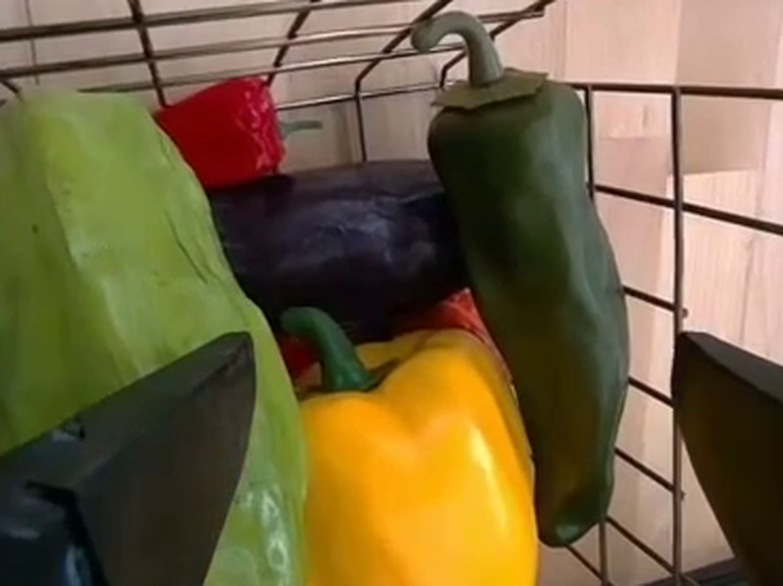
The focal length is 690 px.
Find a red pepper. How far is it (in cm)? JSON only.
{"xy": [227, 132], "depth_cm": 18.1}
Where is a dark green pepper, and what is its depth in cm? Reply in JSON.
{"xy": [508, 127], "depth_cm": 14.8}
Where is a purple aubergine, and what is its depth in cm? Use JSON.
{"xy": [339, 244], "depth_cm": 18.2}
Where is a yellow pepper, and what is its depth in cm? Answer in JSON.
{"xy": [420, 513], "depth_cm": 14.4}
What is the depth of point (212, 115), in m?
0.180
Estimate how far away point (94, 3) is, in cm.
18.8
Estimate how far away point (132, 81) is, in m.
0.196
